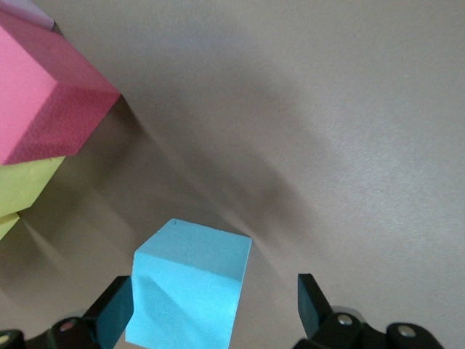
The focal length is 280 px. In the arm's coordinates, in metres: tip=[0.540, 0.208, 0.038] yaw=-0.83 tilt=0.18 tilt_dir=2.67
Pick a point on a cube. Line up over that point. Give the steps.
Cube: at (190, 285)
Going straight down, the gripper lands at: (215, 278)
Gap right in the picture ≈ -0.009 m
Gap up in the picture ≈ 0.007 m (measured in the arm's xy plane; from this camera angle, the point appears below the landing spot)
Picture right, in the arm's axes = (cos(yaw), sin(yaw)) = (cos(-0.83), sin(-0.83)) = (0.675, -0.738)
Picture up, in the arm's axes = (-sin(yaw), cos(yaw)) = (0.738, 0.675)
Move = gap right · picture right + gap up · picture up = -0.009 · (0.675, -0.738) + 0.007 · (0.738, 0.675) = (-0.001, 0.011) m
Goal = tip + move = (0.540, 0.208) + (-0.001, 0.011) = (0.539, 0.219) m
Length of the move = √((-0.001)² + 0.011²) = 0.011 m
Already lined up (within 0.02 m)? 0.011 < 0.02, so yes
